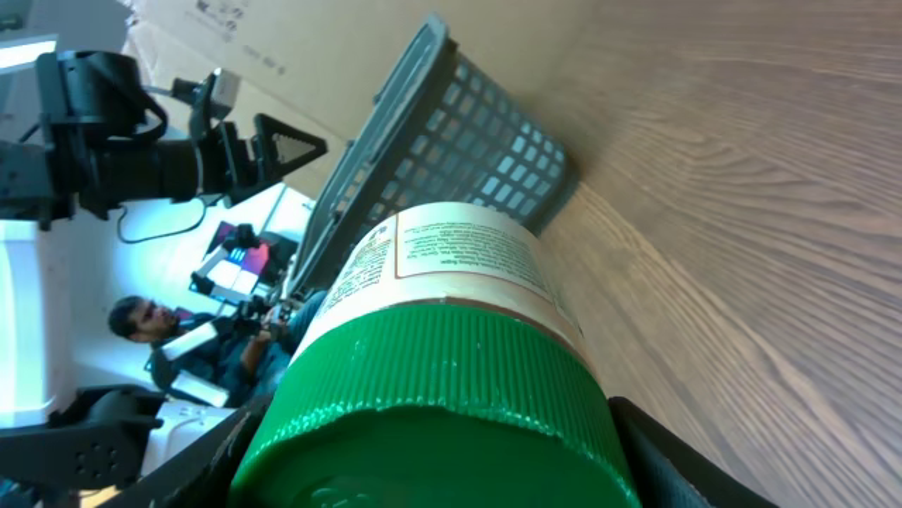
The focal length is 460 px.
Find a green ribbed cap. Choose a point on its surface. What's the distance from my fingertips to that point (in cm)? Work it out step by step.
Where the fingertips would meet: pixel (446, 420), depth ≈ 9.5 cm
Green ribbed cap: pixel (440, 408), depth ≈ 6.3 cm
Ahead = object depth − fingertip depth = 6.3 − 9.5 = -3.2 cm
Right of the fingertips ≈ -0.1 cm
Down from the fingertips ≈ -1.3 cm
Distance = √(ahead² + right² + down²) = √((-3.2)² + (-0.1)² + (-1.3)²) = 3.5 cm
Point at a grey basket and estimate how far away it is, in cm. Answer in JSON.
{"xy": [448, 147], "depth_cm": 56.7}
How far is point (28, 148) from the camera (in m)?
0.367
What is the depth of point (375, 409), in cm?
6.3
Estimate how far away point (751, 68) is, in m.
0.483
